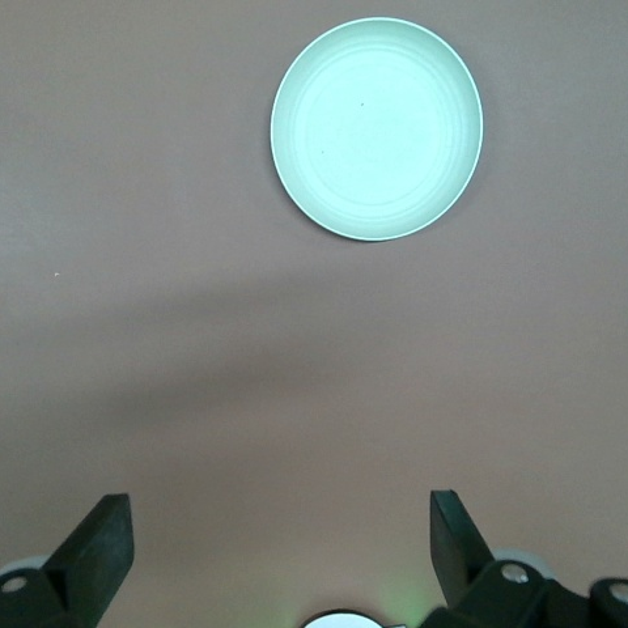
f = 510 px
Q: I'm about to grab the green plate near (377, 127). How wide is it (cm)? Use a full sentence.
A: The green plate near (377, 127) is approximately 22.8 cm in width.
